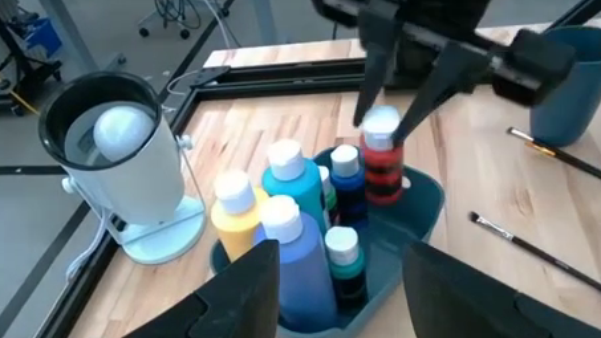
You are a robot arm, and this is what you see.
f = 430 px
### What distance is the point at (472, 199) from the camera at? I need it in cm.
It's 48.6 cm away.

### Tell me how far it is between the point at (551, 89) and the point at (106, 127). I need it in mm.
Roughly 366 mm.

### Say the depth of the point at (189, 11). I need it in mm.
I'd estimate 3479 mm.

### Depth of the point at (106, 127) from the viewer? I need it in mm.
Roughly 402 mm from the viewpoint.

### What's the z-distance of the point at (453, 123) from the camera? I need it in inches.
Estimated at 23.3 in.

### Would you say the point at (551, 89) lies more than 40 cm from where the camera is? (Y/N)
N

